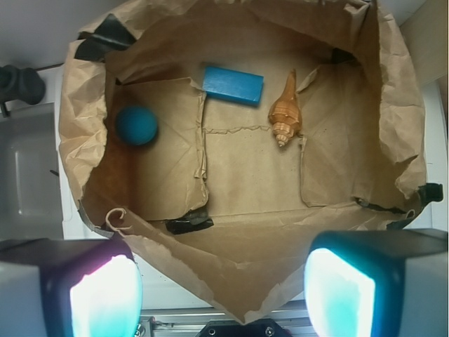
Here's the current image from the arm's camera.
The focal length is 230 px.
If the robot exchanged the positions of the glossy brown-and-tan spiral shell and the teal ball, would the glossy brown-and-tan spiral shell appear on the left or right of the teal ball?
Left.
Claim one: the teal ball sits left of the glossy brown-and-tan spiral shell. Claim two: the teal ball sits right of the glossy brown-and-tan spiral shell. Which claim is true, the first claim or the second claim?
The first claim.
